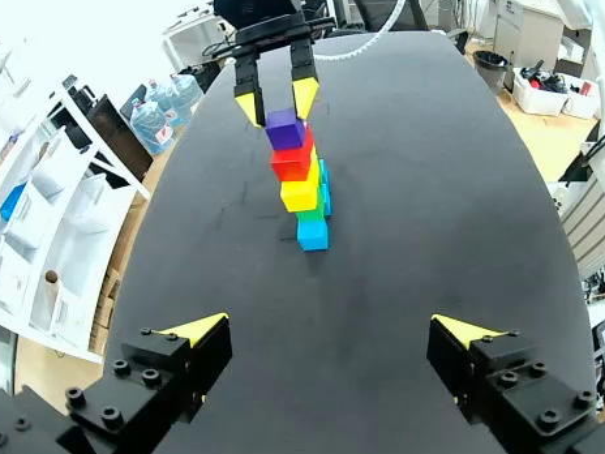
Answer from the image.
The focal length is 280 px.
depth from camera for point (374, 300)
Point (374, 300) sits 0.284 metres from the camera.
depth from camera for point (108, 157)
Point (108, 157) sits 1.361 metres from the camera.
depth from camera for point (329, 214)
Point (329, 214) sits 0.351 metres from the camera.
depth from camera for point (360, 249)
Point (360, 249) sits 0.321 metres from the camera.
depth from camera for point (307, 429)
Point (307, 429) sits 0.227 metres from the camera.
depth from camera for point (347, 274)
Point (347, 274) sits 0.309 metres from the camera.
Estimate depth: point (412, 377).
The range from the camera to point (412, 377) is 0.230 metres.
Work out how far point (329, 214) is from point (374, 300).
The estimated distance from point (374, 300) to point (329, 214) is 0.125 metres.
